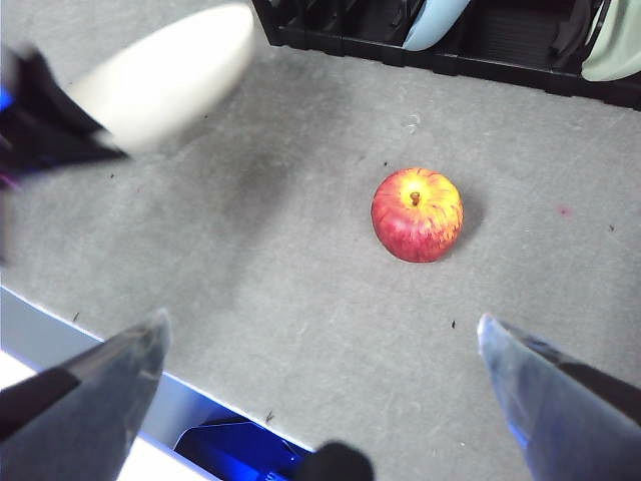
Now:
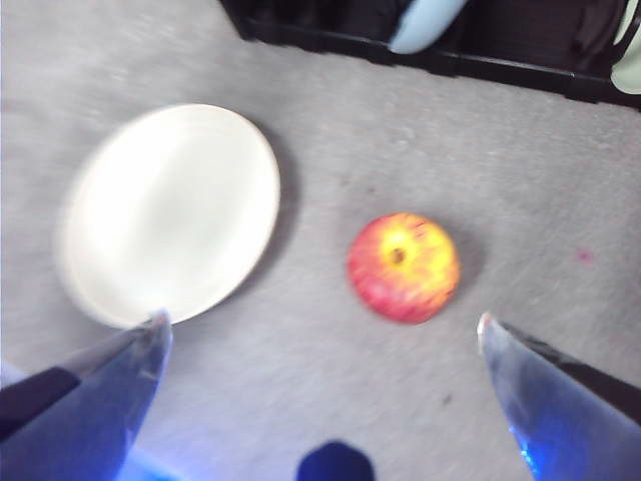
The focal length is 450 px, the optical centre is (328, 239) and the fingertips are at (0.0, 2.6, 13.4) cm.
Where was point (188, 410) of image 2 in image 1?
[228, 341]
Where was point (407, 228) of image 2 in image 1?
[421, 177]
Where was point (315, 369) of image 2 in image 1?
[340, 304]
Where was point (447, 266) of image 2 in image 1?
[455, 205]
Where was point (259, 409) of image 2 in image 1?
[291, 337]
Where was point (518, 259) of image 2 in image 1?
[510, 214]
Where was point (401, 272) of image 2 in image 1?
[417, 209]
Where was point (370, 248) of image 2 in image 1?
[390, 192]
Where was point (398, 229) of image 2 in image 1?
[414, 178]
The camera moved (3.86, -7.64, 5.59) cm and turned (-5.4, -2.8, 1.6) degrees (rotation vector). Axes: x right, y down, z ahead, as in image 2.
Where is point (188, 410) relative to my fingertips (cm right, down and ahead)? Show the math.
Same point in image 1: (228, 341)
Lens distortion: small
Without the rotation = (228, 341) rotated by (5.4, 2.8, -1.6) degrees = (255, 299)
Disparity in y = 299 - 410 = -111 px
Pixels from centre = 299 - 239 = 60 px
Depth = (focal length * move down - pixels from centre * move ahead) / disparity = (450 * (-7.64) - 60 * 5.59) / (-111) = (-3438 - 335.4) / (-111) = -3773.4 / (-111) = 34.0 cm
Right of the camera = (x - centre x) * depth / focal length = (188 - 328) * 34.0 / 450 = -10.6 cm
Down from the camera = (y - centre y) * depth / focal length = (410 - 239) * 34.0 / 450 = 12.9 cm
From the fingertips = (right, down, depth) - fingertips = (-10.6, 12.9, 34.0) - (0.0, 2.6, 13.4) = (-10.6, 10.3, 20.6) cm
Between the fingers? no
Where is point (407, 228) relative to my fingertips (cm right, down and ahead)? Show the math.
Same point in image 1: (421, 177)
Lens distortion: small
Without the rotation = (421, 177) rotated by (5.4, 2.8, -1.6) degrees = (444, 129)
Disparity in y = 129 - 228 = -99 px
Pixels from centre = 129 - 239 = -110 px
Depth = (focal length * move down - pixels from centre * move ahead) / disparity = (450 * (-7.64) - (-110) * 5.59) / (-99) = (-3438 - (-614.9)) / (-99) = -2823.1 / (-99) = 28.5 cm
Right of the camera = (x - centre x) * depth / focal length = (407 - 328) * 28.5 / 450 = 5.0 cm
Down from the camera = (y - centre y) * depth / focal length = (228 - 239) * 28.5 / 450 = -0.7 cm
From the fingertips = (right, down, depth) - fingertips = (5.0, -0.7, 28.5) - (0.0, 2.6, 13.4) = (5.0, -3.3, 15.1) cm
Between the fingers? no
